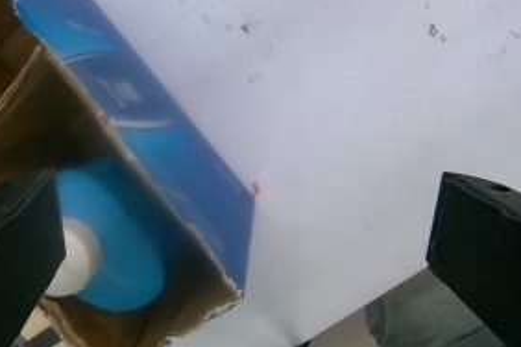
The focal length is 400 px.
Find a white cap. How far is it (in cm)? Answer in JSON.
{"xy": [80, 266], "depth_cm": 17.2}
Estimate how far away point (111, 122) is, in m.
0.189
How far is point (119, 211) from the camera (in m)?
0.194
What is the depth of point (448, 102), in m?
0.316
